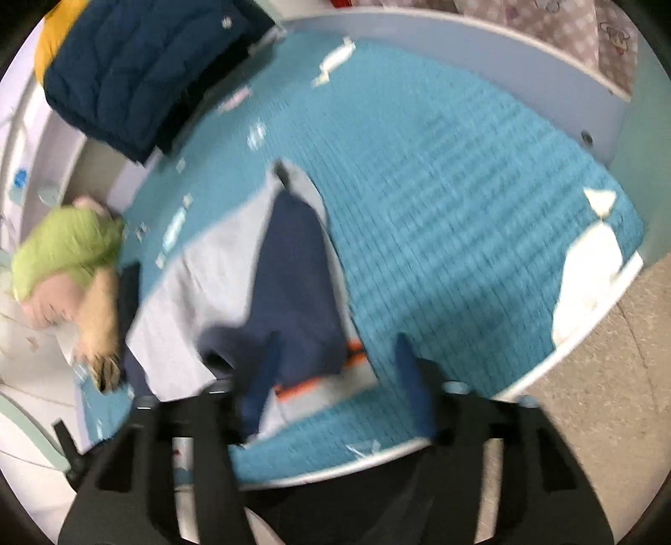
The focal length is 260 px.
[INFO] nearer item, the spot at [349, 96] vs the spot at [393, 108]: spot at [393, 108]
[INFO] nearer the camera, the spot at [209, 110] or the spot at [400, 100]: spot at [400, 100]
[INFO] point-to-point distance the spot at [143, 217]–the spot at [349, 96] (centimeters): 69.5
[INFO] the spot at [525, 232] camera range (centimeters): 16.2
[INFO] the spot at [143, 217] camera depth (centimeters): 62.2
[INFO] the spot at [393, 108] / the spot at [400, 100] distance (centimeters): 1.8
